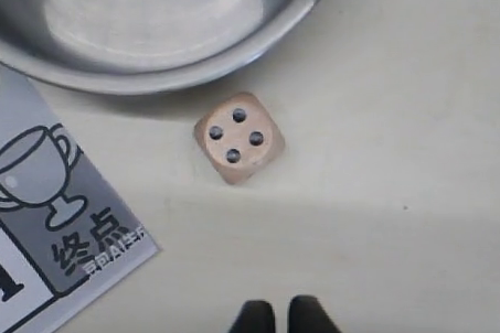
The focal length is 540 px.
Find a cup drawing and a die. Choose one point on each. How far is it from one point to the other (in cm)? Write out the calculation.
Cup drawing: at (29, 173), depth ≈ 24.3 cm
Die: at (240, 137), depth ≈ 21.4 cm
Gap in the image plane ≈ 9.5 cm
Depth gap = 24.3 − 21.4 = 2.9 cm
Total distance = √(gap in the image plane² + depth gap²) = √(9.5² + 2.9²) = 9.9 cm
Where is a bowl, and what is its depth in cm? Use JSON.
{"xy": [95, 30], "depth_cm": 24.0}
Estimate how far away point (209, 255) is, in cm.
24.5
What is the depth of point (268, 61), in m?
0.243
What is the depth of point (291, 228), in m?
0.246
